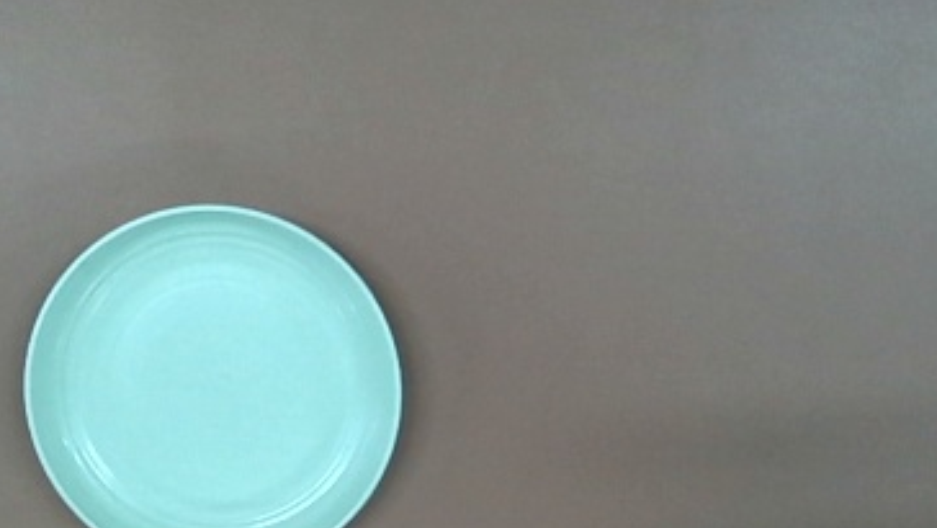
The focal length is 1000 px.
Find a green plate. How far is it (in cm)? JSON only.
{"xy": [212, 390], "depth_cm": 54.5}
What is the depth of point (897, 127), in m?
0.527
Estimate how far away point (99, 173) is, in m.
0.531
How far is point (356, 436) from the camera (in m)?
0.545
